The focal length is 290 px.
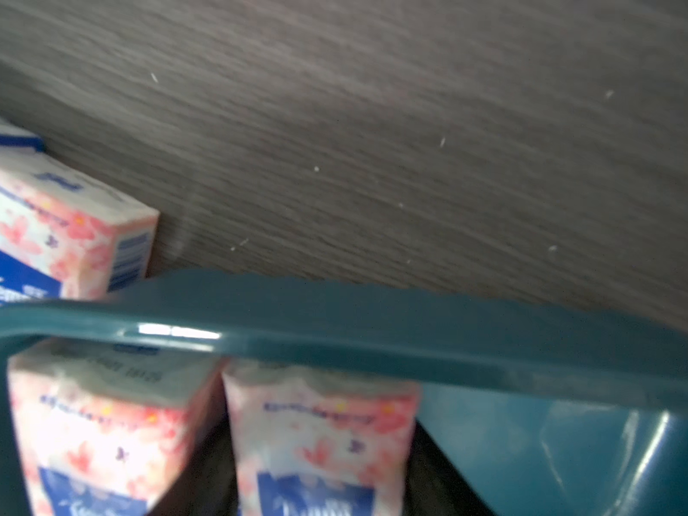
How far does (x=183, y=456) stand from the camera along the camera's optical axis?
0.211ft

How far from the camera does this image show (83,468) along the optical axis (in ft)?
0.212

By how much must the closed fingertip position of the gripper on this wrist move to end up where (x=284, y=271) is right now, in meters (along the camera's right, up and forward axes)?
(-0.020, 0.046, 0.020)

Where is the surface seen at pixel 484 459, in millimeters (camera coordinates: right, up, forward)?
(58, -78, 123)

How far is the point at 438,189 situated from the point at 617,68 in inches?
2.28

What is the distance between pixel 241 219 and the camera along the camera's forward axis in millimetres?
111

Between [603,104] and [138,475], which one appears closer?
[138,475]

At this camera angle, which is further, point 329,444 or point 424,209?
point 424,209

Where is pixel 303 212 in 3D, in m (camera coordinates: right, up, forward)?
(-0.016, 0.016, 0.108)

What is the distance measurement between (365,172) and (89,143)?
0.107m

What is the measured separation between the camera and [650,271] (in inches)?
4.12

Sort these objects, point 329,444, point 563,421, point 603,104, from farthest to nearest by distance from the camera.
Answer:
1. point 563,421
2. point 603,104
3. point 329,444

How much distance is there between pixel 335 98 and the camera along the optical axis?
0.097 m

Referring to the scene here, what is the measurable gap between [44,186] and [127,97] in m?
0.040

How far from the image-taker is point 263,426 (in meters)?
0.063

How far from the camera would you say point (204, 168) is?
106 mm

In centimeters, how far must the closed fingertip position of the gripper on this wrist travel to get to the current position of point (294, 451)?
3.3

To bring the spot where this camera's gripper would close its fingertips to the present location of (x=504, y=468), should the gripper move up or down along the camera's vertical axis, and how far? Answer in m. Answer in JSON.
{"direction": "down", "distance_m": 0.030}

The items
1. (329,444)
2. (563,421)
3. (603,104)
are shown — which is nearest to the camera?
(329,444)

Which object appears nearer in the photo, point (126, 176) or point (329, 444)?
point (329, 444)

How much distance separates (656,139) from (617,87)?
2.0 cm

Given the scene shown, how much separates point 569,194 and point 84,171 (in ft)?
0.590

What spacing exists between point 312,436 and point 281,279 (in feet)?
0.191

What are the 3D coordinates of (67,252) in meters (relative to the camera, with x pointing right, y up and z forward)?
(-0.090, 0.002, 0.089)

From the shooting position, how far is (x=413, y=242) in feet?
0.355

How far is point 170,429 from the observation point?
61 mm

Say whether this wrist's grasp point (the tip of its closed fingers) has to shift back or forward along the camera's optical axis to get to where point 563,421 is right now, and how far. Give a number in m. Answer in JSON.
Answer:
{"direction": "forward", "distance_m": 0.024}
